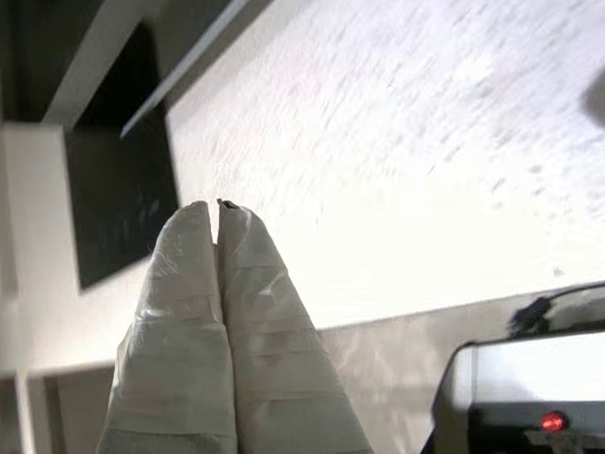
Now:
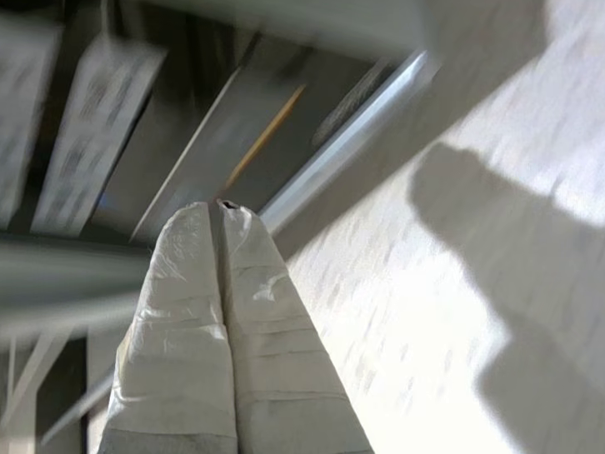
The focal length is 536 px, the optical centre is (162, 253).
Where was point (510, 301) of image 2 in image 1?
out of view
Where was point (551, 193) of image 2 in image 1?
out of view
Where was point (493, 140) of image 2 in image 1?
out of view
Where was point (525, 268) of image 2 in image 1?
out of view
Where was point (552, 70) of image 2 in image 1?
out of view
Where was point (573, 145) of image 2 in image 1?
out of view
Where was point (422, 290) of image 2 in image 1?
out of view
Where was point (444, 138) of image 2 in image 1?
out of view
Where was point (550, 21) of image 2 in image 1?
out of view
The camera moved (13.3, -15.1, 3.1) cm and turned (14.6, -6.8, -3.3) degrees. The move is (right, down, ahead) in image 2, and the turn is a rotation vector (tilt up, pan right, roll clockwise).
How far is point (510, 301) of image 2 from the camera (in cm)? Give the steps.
Same point in image 1: out of view, so can't triangulate
Estimated depth ≈ 11.9 cm
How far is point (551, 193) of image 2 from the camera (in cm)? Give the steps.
Same point in image 1: out of view, so can't triangulate
Estimated depth ≈ 11.2 cm
